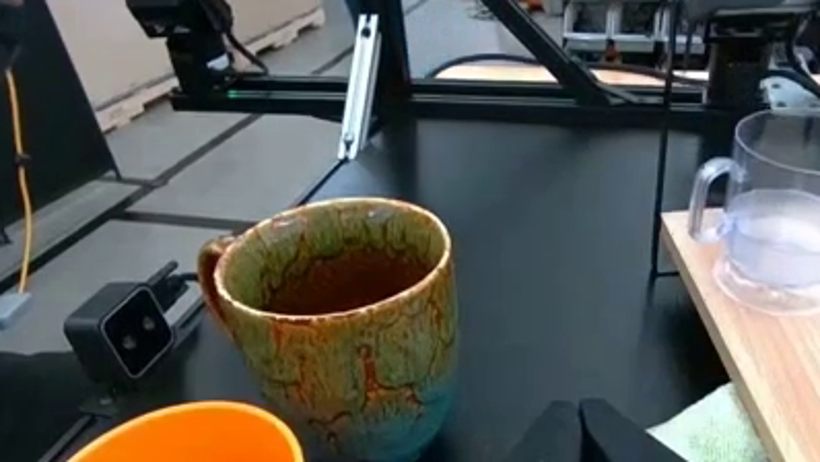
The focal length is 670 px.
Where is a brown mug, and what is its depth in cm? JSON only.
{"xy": [330, 285], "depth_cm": 33.6}
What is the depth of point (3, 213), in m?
2.484
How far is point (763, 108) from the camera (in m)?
0.668
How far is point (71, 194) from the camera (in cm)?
280.6
